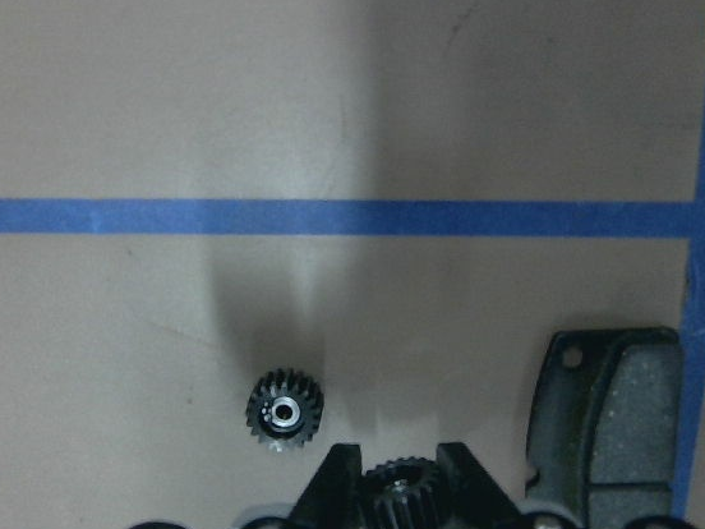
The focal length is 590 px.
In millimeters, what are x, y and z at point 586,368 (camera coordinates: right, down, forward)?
(66, 30, 168)

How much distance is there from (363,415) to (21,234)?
113mm

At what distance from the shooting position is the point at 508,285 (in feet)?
0.555

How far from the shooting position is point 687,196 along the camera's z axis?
162 mm

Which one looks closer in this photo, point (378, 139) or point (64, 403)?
point (378, 139)

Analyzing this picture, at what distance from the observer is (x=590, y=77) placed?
15.5cm

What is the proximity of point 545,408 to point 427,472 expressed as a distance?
0.169 ft

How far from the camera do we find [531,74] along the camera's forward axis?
0.510 feet

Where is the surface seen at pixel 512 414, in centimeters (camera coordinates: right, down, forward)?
(4.8, 4.5, 17.8)

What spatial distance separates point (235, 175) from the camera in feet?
0.537

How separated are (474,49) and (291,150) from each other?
55 mm

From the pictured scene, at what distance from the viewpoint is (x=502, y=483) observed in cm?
18.4

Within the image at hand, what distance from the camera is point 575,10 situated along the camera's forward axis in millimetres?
151

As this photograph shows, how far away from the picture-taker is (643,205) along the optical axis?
6.41 inches

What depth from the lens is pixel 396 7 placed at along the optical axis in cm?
15.2

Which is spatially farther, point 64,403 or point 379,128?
point 64,403

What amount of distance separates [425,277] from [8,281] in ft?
0.398

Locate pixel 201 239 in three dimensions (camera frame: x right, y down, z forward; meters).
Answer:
(-0.043, -0.007, 0.168)

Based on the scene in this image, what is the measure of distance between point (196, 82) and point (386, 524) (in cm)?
12.0

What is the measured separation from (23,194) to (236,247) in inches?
2.42
